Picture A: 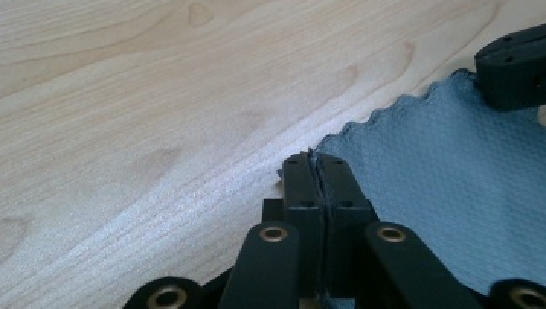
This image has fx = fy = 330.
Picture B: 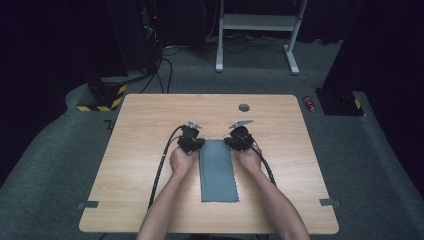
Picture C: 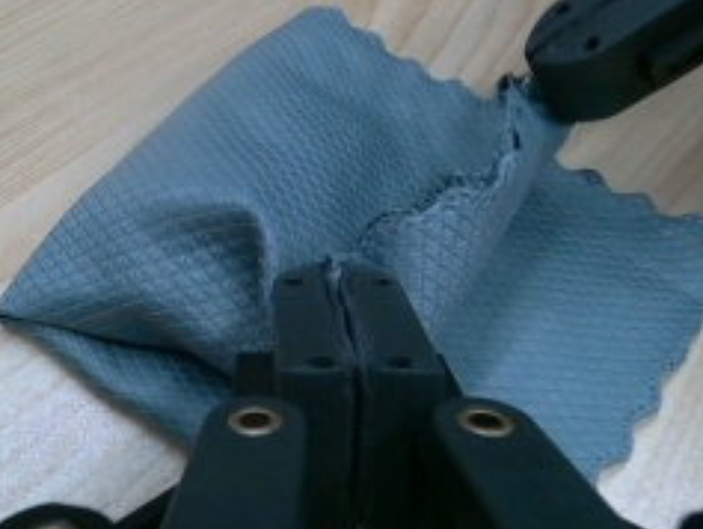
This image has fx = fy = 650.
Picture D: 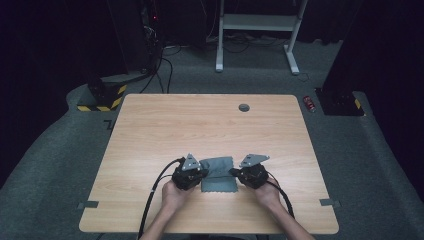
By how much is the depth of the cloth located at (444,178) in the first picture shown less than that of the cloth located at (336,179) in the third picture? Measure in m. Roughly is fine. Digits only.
0.04
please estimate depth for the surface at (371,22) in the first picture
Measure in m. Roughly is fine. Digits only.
0.16
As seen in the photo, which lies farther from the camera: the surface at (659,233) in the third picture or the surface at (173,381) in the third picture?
surface at (659,233) in the third picture
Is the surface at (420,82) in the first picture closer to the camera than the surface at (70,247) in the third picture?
no
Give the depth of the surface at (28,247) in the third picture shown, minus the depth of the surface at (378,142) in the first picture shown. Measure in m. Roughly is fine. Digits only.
0.03
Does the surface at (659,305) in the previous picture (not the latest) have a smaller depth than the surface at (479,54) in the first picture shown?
no
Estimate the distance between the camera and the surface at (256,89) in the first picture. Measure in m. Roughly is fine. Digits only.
0.14
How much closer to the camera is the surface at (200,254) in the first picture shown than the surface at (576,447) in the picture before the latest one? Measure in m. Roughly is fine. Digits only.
0.03
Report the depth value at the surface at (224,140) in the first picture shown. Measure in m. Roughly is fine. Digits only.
0.12
